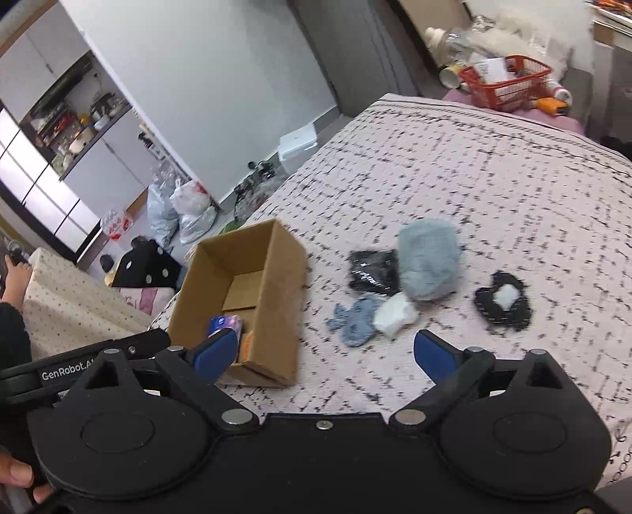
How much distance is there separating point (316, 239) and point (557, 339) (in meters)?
0.364

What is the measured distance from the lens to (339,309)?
36.8 cm

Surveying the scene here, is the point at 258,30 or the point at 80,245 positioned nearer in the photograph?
the point at 258,30

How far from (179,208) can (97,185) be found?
127.1cm

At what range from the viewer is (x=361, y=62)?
1187 mm

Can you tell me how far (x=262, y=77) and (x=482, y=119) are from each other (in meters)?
1.195

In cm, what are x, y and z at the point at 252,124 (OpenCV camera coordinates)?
(-36.3, -68.6, 134.9)

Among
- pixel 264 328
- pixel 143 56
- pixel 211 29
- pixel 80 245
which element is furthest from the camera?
pixel 80 245

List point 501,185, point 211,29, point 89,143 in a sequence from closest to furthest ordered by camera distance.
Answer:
point 501,185 → point 211,29 → point 89,143

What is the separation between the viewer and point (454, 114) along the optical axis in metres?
0.481

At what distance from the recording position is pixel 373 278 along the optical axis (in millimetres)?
356

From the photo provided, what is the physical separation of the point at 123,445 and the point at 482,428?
7.2cm

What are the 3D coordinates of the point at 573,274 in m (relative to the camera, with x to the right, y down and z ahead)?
(0.283, 0.017, 0.246)

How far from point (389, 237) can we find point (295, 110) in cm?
133.5

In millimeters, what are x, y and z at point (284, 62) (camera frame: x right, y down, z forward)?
(-207, -1024, 1273)

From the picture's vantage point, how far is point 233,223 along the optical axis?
138.8 cm

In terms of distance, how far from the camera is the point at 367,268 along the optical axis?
0.365 m

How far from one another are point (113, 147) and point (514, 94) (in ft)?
8.317

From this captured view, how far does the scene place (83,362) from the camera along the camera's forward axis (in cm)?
11.8

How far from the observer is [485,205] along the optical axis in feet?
1.181

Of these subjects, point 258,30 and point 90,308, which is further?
point 258,30

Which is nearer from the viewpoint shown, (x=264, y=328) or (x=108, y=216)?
(x=264, y=328)

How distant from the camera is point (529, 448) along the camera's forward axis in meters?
0.038
